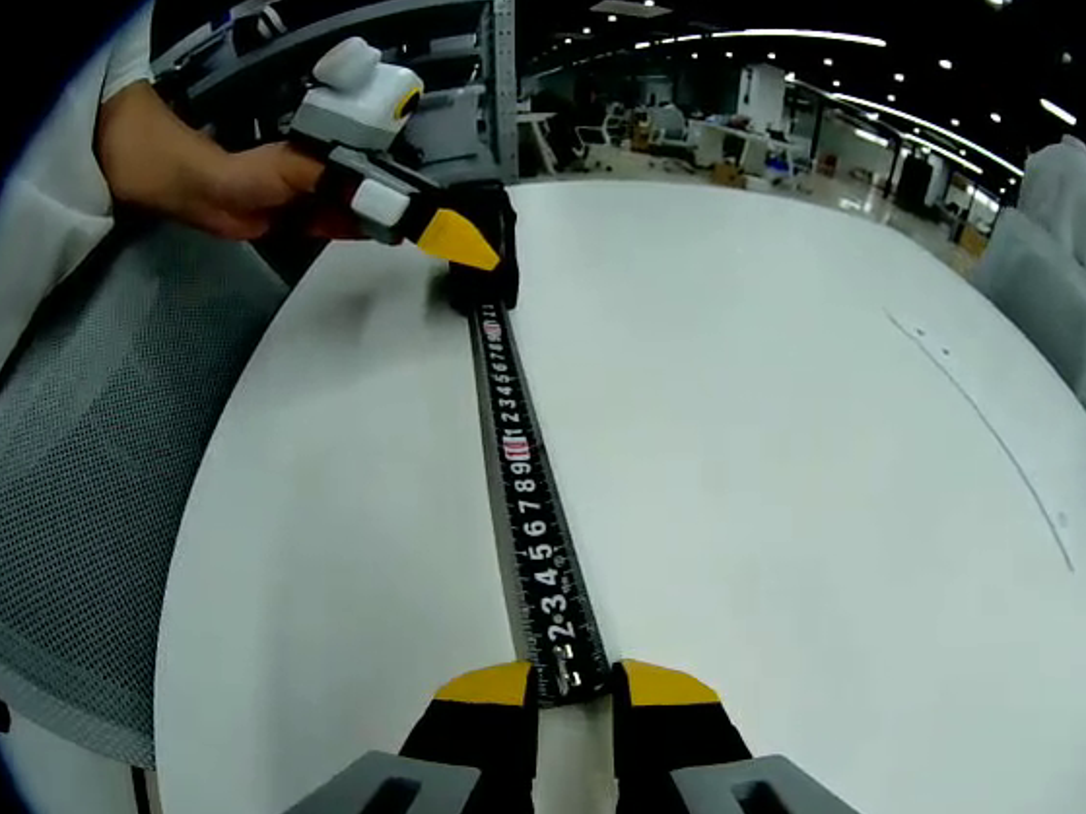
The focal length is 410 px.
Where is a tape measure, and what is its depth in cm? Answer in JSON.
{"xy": [548, 603], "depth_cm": 13.1}
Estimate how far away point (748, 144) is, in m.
3.393
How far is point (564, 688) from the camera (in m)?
0.107
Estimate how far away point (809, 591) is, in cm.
13.5
